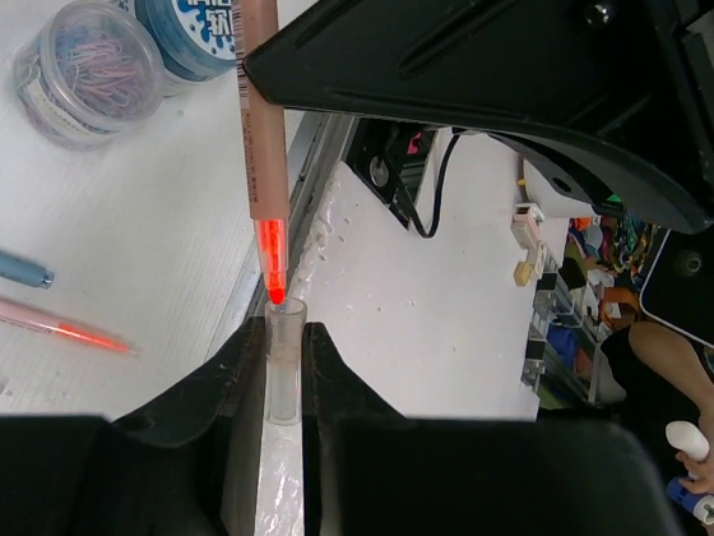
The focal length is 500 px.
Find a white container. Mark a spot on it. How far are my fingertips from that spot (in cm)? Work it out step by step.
Where the fingertips would meet: pixel (282, 330), depth ≈ 14.9 cm
White container: pixel (89, 73), depth ≈ 23.5 cm
Forward = object depth - fingertip depth = 23.5 - 14.9 = 8.6 cm
Right of the fingertips ≈ -9.5 cm
Down from the fingertips ≈ -11.2 cm
Distance = sqrt(forward^2 + right^2 + down^2) = sqrt(8.6^2 + (-9.5)^2 + (-11.2)^2) = 17.0 cm
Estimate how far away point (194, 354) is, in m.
0.33
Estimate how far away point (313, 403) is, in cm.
8.5
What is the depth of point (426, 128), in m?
0.49
